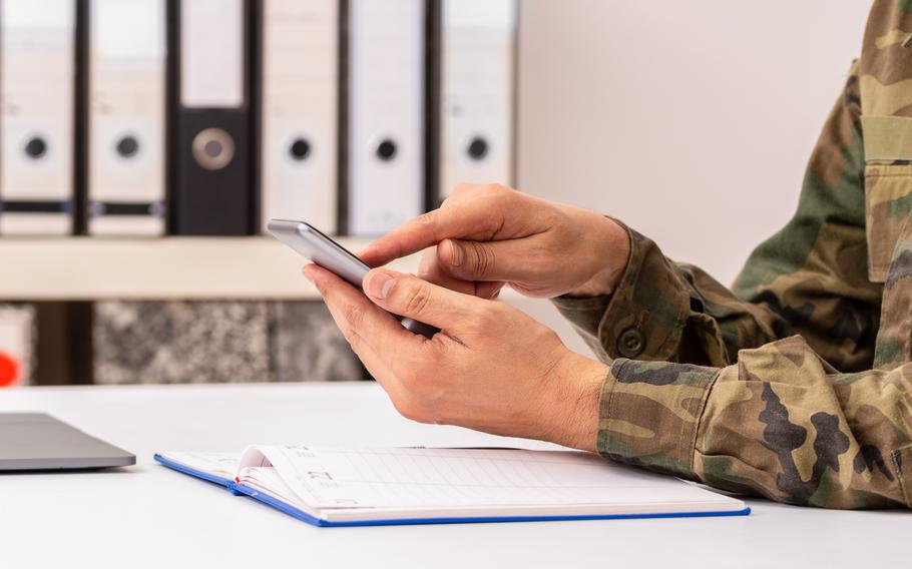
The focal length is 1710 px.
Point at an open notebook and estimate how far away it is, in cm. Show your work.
Location: (448, 486)
Edge pixels: (155, 458), (749, 510)
Apparent size = sqrt((749 - 155)^2 + (510 - 458)^2) = 596 px
True size ≈ 28.9 cm
Depth = focal length * true size / apparent size = 1710 * 28.9 / 596 = 82.9 cm
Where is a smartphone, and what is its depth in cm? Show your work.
Location: (331, 259)
Edge pixels: (271, 219), (437, 332)
Apparent size = sqrt((437 - 271)^2 + (332 - 219)^2) = 201 px
True size ≈ 10.6 cm
Depth = focal length * true size / apparent size = 1710 * 10.6 / 201 = 90.2 cm
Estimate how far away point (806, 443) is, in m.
0.85
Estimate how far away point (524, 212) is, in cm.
102.7
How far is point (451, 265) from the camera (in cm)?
99.9
